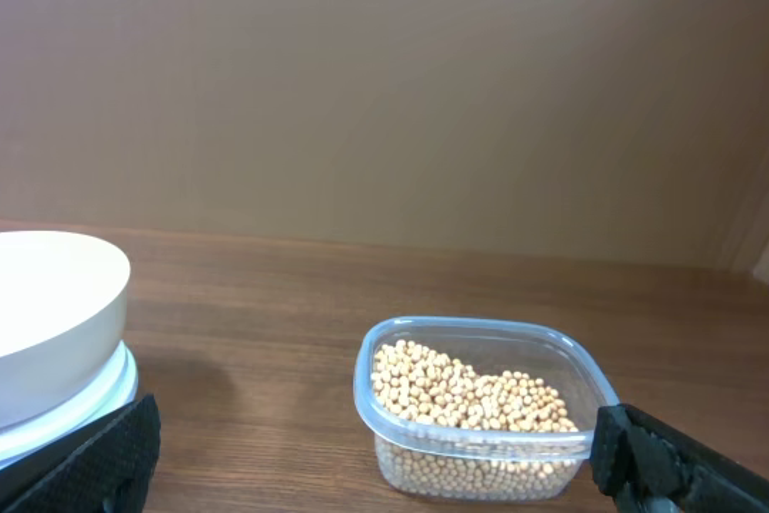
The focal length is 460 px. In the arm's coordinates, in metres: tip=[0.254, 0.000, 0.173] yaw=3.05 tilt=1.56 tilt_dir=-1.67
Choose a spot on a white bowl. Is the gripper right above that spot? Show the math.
White bowl: pixel (29, 285)
Where the gripper would land: below the picture
Gap right in the picture ≈ -0.263 m
Gap up in the picture ≈ 0.234 m
Picture right, in the arm's axes = (cos(yaw), sin(yaw)) = (cos(3.05), sin(3.05)) = (-0.996, 0.091)
Picture up, in the arm's axes = (-sin(yaw), cos(yaw)) = (-0.091, -0.996)
Move = gap right × picture right + gap up × picture up = -0.263 × (-0.996, 0.091) + 0.234 × (-0.091, -0.996) = (0.241, -0.257) m
Target = tip + move = (0.254, 0.000) + (0.241, -0.257) = (0.495, -0.257) m
Length of the move = √(0.241² + (-0.257)²) = 0.352 m
Lined up (within 0.02 m)? 0.352 ≥ 0.02, so no
